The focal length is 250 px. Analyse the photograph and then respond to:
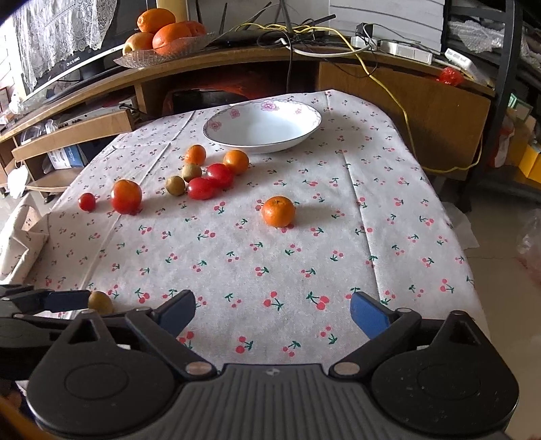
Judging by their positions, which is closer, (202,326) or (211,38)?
(202,326)

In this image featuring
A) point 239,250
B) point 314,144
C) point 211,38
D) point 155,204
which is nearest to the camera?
point 239,250

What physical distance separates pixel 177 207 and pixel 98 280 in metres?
0.13

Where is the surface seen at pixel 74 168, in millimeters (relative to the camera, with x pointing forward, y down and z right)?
(689, -245, -724)

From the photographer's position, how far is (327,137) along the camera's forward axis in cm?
37.1

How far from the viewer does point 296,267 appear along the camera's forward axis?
0.22 meters

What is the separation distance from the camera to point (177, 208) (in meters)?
0.28

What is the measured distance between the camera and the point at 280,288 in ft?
0.68

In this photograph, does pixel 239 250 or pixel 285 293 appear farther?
pixel 239 250

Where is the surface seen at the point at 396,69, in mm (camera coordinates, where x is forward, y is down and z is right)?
(405, -355, 266)

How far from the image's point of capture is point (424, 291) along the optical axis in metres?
0.19

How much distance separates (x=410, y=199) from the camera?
264 millimetres

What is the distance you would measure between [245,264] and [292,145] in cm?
18.4

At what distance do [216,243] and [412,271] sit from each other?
189mm

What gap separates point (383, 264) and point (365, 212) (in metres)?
0.07

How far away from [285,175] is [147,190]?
191 millimetres

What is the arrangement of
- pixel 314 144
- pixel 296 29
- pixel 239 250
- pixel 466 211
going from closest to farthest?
pixel 239 250
pixel 314 144
pixel 296 29
pixel 466 211

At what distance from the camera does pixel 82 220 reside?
28.3cm

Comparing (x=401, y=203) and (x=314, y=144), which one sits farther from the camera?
(x=314, y=144)

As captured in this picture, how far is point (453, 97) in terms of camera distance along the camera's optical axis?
15.42 inches

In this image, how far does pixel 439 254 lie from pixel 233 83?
20.91 inches

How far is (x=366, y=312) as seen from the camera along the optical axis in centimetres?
11.1

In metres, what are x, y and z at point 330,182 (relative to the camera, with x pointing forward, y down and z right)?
(0.295, -0.064, 0.070)
